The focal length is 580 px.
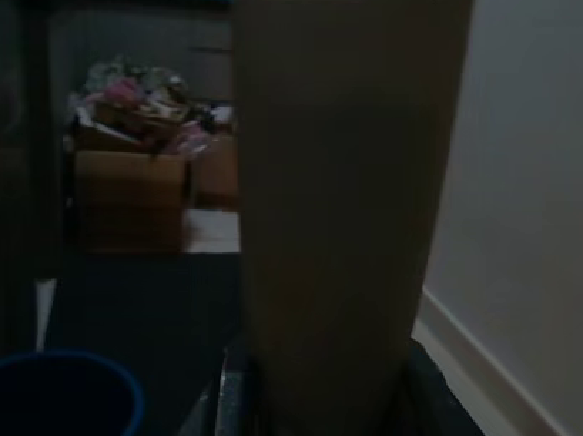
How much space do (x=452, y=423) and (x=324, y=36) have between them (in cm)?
5.1

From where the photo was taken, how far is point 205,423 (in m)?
0.073

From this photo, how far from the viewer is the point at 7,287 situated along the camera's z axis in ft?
3.211

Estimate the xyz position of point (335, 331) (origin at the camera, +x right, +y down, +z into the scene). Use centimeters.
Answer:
(0.5, 1.4, 7.1)

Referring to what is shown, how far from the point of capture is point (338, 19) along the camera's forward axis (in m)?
0.070

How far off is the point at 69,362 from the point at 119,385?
0.331 ft

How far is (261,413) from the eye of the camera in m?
0.077

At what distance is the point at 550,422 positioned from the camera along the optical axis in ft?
3.875

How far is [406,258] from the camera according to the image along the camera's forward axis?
0.223ft

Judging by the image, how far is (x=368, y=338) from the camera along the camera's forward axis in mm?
73

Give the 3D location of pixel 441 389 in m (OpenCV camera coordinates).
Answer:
(0.021, 0.024, 0.080)

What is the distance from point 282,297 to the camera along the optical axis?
0.070 meters

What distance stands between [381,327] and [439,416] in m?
0.015

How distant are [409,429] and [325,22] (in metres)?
0.053

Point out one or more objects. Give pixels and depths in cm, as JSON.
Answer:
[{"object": "pale broom handle", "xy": [341, 217], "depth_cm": 6.4}]
